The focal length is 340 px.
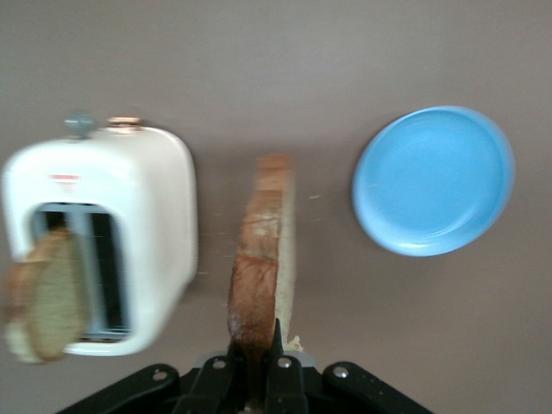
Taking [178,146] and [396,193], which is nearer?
[178,146]

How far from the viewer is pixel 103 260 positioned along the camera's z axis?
1.057 feet

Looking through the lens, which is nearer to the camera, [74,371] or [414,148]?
[414,148]

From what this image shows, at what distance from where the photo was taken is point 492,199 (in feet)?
1.455

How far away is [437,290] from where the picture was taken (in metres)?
0.507

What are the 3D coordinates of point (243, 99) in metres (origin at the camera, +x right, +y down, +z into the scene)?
(-0.044, -0.139, 0.420)

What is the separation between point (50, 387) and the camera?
565 mm

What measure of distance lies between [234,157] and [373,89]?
197mm

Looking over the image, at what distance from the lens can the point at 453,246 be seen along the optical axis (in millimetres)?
463

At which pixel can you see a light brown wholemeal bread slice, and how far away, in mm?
(261, 258), 138 mm

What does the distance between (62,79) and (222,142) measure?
0.209m

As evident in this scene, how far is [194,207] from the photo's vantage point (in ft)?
1.523

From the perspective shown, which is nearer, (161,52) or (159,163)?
(159,163)

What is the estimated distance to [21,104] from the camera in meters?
0.420

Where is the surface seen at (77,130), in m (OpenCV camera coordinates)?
(-0.180, -0.071, 0.296)

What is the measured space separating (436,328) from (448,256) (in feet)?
0.414

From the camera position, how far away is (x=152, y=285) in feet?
1.071

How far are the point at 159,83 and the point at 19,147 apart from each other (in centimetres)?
20.9
